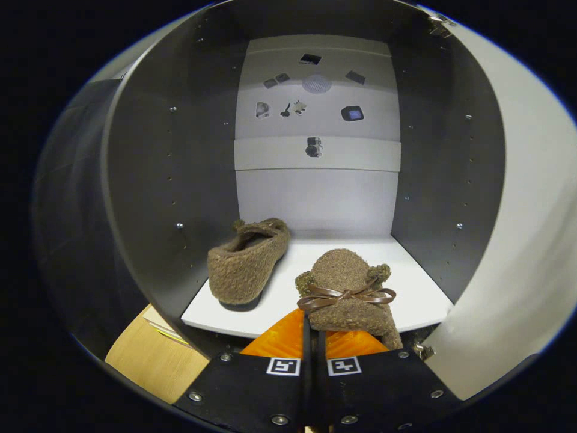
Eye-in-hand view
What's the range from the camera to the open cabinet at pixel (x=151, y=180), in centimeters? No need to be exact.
17 centimeters
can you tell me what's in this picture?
a gripper with orange fingers is reaching toward a pair of brown fuzzy slippers on a white shelf inside a dark-sided cabinet.
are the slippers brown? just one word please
yes
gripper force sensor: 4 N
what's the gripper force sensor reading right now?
the gripper force sensor reads 4 N.
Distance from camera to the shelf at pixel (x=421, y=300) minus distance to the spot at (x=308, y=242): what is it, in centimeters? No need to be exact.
-20 centimeters
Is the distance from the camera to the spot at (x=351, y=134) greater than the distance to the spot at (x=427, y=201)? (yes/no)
yes
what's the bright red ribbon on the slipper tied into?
a bow, but the ribbon is brown
